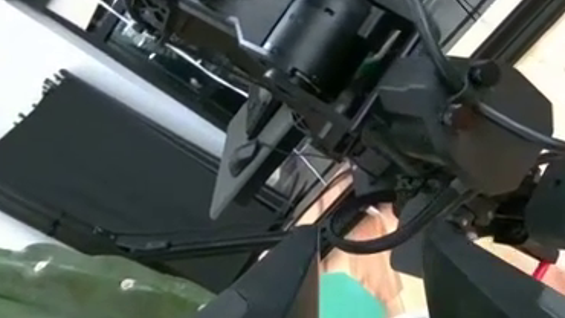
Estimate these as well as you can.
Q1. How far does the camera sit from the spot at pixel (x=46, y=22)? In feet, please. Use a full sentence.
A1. The spot at pixel (x=46, y=22) sits 12.0ft from the camera.

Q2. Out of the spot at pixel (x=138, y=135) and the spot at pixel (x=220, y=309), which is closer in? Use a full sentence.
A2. Between the spot at pixel (x=138, y=135) and the spot at pixel (x=220, y=309), the one closer to the camera is the spot at pixel (x=220, y=309).

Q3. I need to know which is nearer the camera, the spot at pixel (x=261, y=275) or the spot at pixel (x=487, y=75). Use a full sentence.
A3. Comparing how far the spot at pixel (x=261, y=275) and the spot at pixel (x=487, y=75) are from the camera, the nearer is the spot at pixel (x=261, y=275).

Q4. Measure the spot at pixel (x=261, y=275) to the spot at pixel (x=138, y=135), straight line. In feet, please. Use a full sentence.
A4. The spot at pixel (x=261, y=275) and the spot at pixel (x=138, y=135) sit about 12.1ft from each other.

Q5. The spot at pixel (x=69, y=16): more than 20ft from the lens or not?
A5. No

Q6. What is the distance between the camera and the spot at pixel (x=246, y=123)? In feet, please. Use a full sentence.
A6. Looking through the camera, the spot at pixel (x=246, y=123) is about 4.6ft away.

